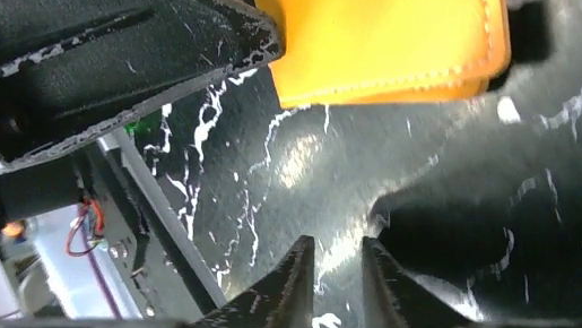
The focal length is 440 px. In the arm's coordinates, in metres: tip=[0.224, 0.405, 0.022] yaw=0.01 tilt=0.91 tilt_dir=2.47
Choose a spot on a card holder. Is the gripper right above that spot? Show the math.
Card holder: pixel (387, 5)
Going straight down, the gripper lands at: (359, 239)
Error right in the image ≈ 0.026 m
Error up in the image ≈ 0.075 m
Image right, in the arm's axes = (cos(yaw), sin(yaw)) = (cos(0.01), sin(0.01)) = (1.000, 0.010)
Image up, in the arm's axes = (-sin(yaw), cos(yaw)) = (-0.010, 1.000)
Move = error right × image right + error up × image up = 0.026 × (1.000, 0.010) + 0.075 × (-0.010, 1.000) = (0.025, 0.075) m
Goal = tip + move = (0.224, 0.405) + (0.025, 0.075) = (0.249, 0.480) m
Distance to move = √(0.025² + 0.075²) = 0.079 m
Lined up (within 0.02 m)? 0.079 ≥ 0.02, so no
